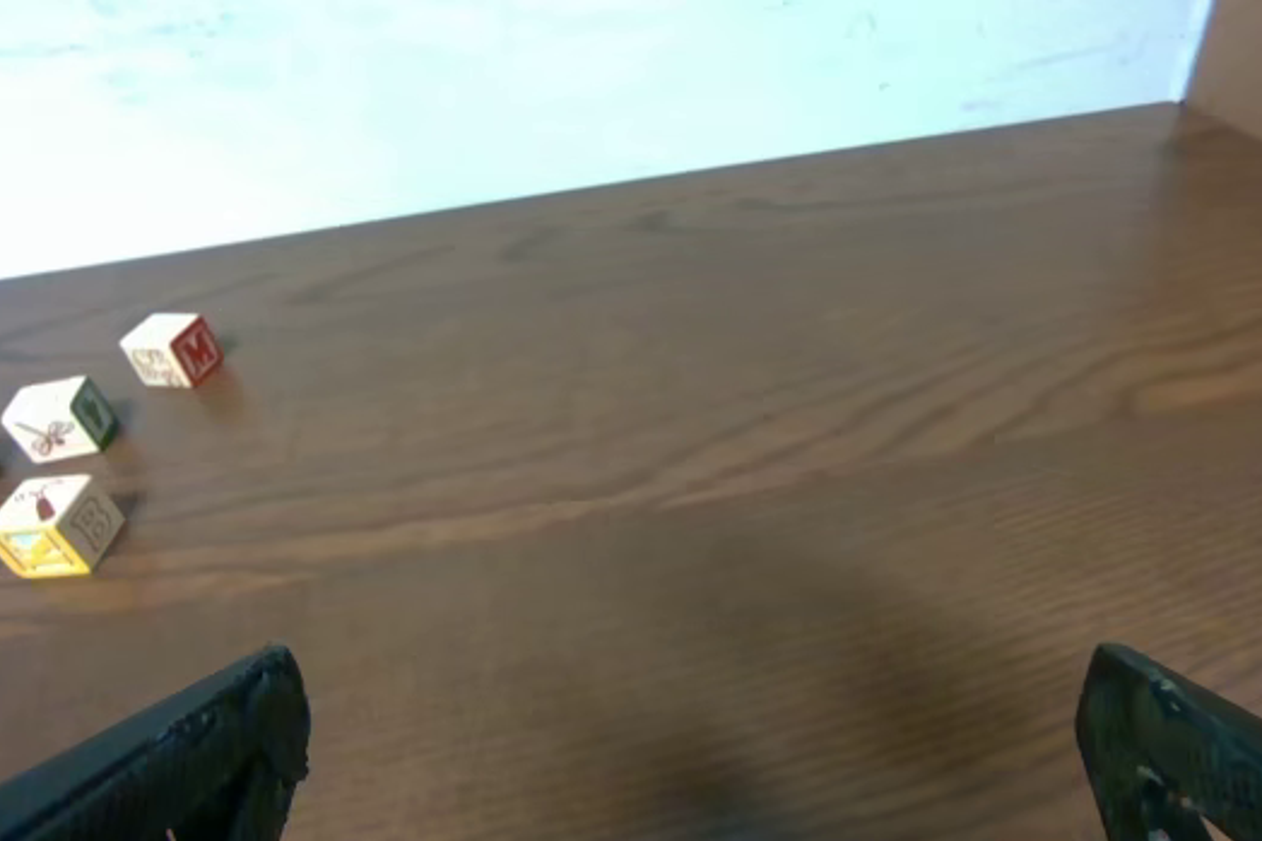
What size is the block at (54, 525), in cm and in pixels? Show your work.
Real span ≈ 4.4 cm
Endpoints: (15, 491), (96, 563)
Span in pixels = √((96 - 15)² + (563 - 491)²) = 108 px
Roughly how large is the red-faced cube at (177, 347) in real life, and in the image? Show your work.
Real span ≈ 4.1 cm
Endpoints: (139, 371), (209, 329)
Span in pixels = √((209 - 139)² + (371 - 329)²) = 82 px
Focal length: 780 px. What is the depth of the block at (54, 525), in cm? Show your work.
Distance from the camera = focal length × real span / span in pixels = 780 × 4.4 / 108 = 31.8 cm
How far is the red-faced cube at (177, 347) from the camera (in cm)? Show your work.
Distance from the camera = focal length × real span / span in pixels = 780 × 4.1 / 82 = 39.0 cm
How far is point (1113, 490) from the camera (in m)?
0.32
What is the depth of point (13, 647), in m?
0.30
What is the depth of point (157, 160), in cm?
50.5
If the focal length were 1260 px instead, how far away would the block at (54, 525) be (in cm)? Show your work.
Distance from the camera = focal length × real span / span in pixels = 1260 × 4.4 / 108 = 51.3 cm
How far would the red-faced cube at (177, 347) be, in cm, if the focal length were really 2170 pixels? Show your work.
Distance from the camera = focal length × real span / span in pixels = 2170 × 4.1 / 82 = 108.5 cm
